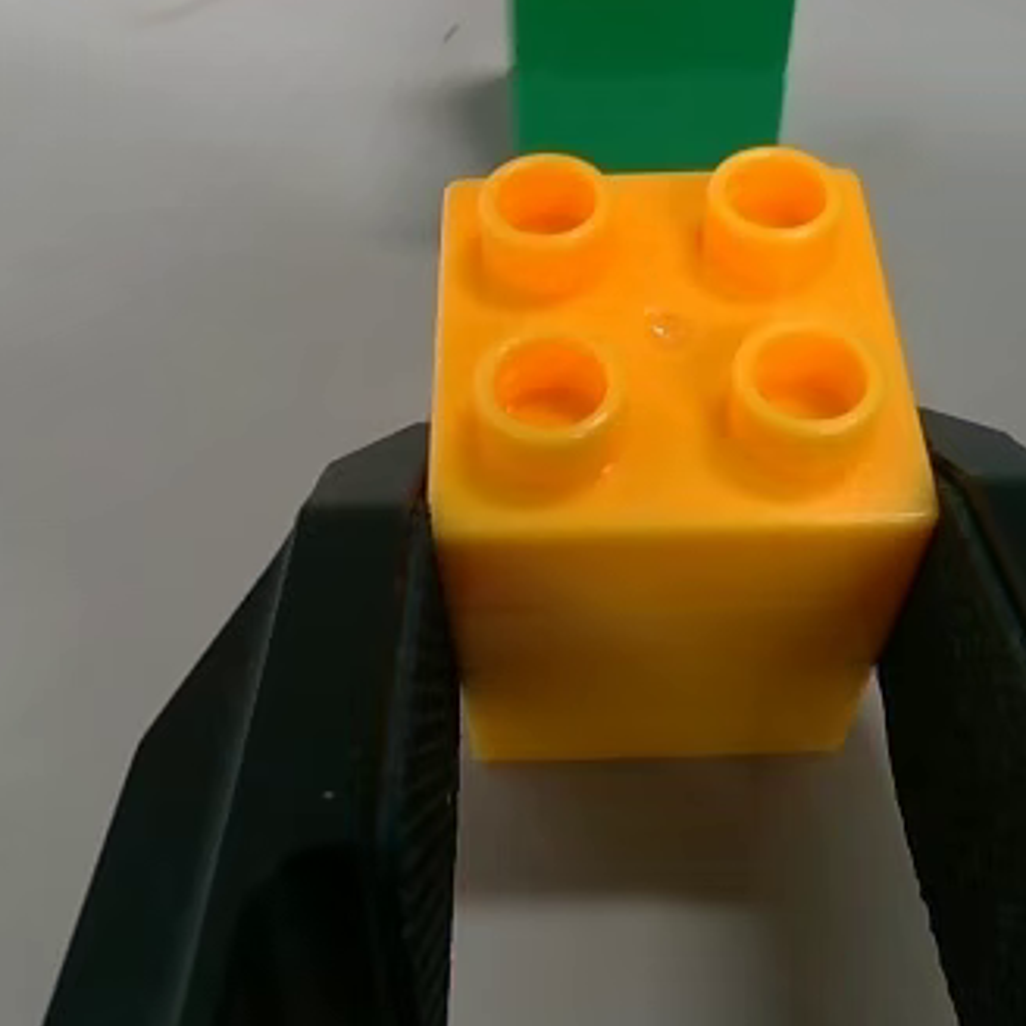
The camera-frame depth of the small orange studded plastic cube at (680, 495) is 7.7 centimeters.
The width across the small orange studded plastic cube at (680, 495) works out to 3.1 centimeters.
